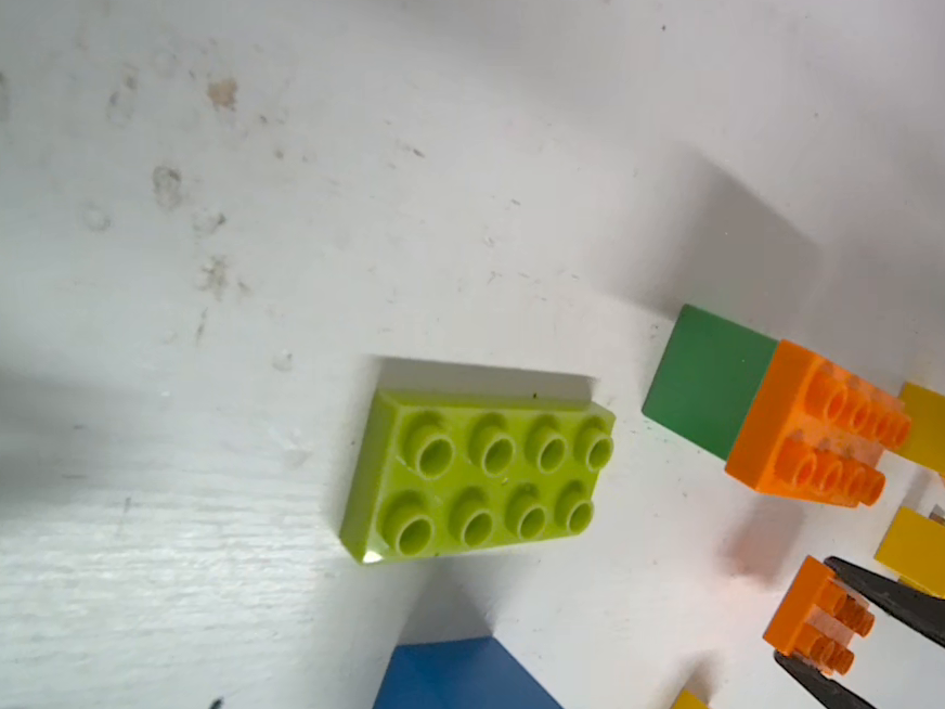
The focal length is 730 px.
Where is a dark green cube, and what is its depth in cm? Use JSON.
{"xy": [716, 358], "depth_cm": 19.0}
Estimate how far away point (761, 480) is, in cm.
16.3
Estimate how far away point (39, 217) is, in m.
0.10
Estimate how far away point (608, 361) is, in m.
0.19
